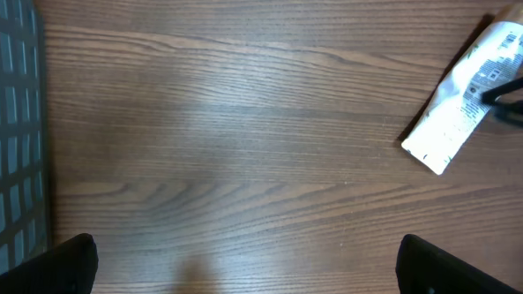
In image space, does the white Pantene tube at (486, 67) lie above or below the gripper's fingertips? In the photo, the white Pantene tube at (486, 67) is above the gripper's fingertips.
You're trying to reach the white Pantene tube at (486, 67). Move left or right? I'm going with right.
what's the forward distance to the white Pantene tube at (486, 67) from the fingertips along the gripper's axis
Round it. That'd be 28 cm.
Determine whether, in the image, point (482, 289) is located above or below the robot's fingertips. In the image, point (482, 289) is below the robot's fingertips.
